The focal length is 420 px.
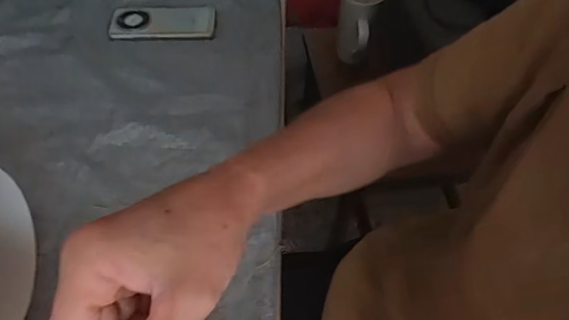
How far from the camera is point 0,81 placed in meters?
0.564

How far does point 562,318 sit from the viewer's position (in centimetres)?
21.8

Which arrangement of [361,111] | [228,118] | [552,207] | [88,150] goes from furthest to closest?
[228,118]
[88,150]
[361,111]
[552,207]

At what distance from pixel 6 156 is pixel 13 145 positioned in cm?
1.9

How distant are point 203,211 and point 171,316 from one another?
0.170 ft

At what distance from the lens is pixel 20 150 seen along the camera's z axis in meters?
0.494

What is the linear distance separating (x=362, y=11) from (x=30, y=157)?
25.01 inches

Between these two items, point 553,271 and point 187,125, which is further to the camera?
point 187,125

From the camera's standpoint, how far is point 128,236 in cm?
18.9

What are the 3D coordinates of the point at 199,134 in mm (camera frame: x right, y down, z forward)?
(-111, -32, 535)

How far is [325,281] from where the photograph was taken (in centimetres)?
50.3

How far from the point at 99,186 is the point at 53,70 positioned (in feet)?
0.720

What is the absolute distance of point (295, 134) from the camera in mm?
287

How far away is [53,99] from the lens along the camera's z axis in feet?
1.819

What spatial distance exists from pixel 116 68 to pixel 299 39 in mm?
789

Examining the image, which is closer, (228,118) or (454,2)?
(228,118)

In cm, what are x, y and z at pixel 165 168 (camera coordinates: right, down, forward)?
(-14.7, 1.1, 50.7)

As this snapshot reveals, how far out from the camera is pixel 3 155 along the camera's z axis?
484mm

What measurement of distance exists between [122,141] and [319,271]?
29.1 centimetres

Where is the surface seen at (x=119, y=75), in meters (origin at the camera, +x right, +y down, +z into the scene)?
(-0.232, -0.116, 0.583)

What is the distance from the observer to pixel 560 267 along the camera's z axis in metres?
0.233

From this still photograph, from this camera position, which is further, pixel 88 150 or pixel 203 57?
pixel 203 57

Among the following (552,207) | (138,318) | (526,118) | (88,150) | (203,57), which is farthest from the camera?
(203,57)
